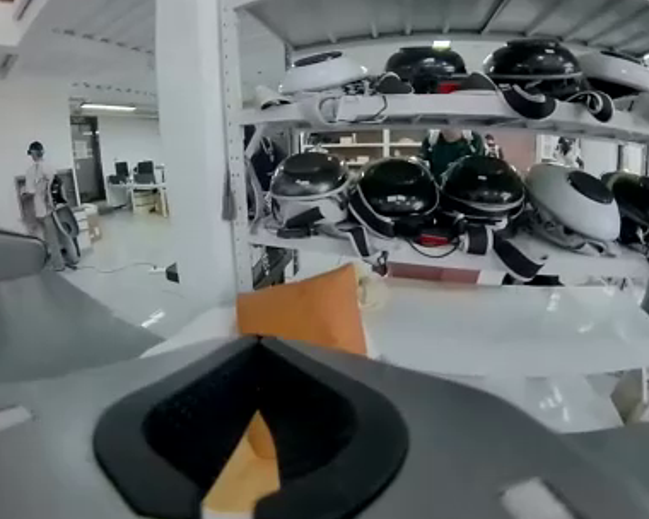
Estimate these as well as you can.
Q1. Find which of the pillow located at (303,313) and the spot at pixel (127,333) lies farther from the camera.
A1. spot at pixel (127,333)

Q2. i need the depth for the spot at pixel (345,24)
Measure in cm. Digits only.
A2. 84.4

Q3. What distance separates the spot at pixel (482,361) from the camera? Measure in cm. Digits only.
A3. 86.7

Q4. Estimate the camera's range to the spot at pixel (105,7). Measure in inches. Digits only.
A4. 42.8

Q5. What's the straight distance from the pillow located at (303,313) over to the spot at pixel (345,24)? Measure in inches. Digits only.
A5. 45.1

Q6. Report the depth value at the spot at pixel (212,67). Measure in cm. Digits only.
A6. 63.8

